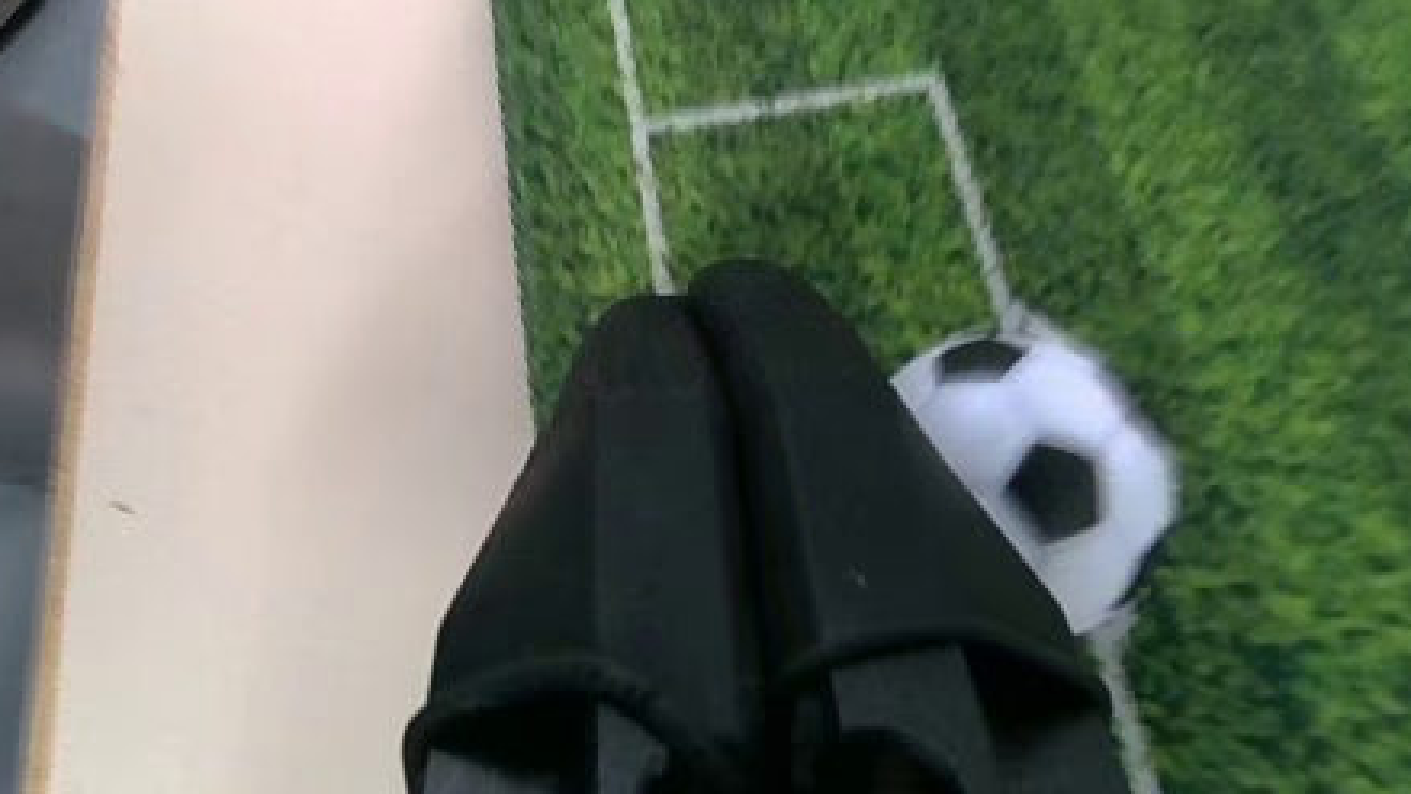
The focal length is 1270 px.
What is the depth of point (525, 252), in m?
0.122
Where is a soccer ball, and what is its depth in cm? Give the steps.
Pixel: (1030, 419)
Opposite edges: (965, 335), (1142, 564)
Apparent size = sqrt((1142 - 965)**2 + (564 - 335)**2) = 289 px
True size ~ 2.1 cm
Depth = focal length * true size / apparent size = 1270 * 2.1 / 289 = 9.2 cm
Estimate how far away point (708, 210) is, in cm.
12.1
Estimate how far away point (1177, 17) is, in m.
0.126
